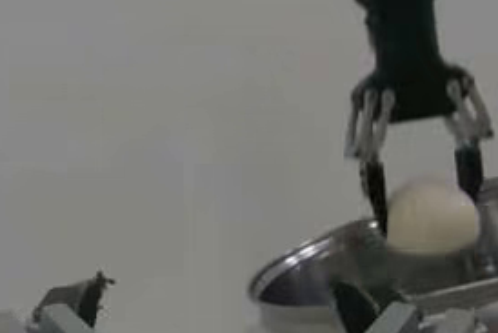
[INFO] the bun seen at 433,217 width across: 6.2 cm
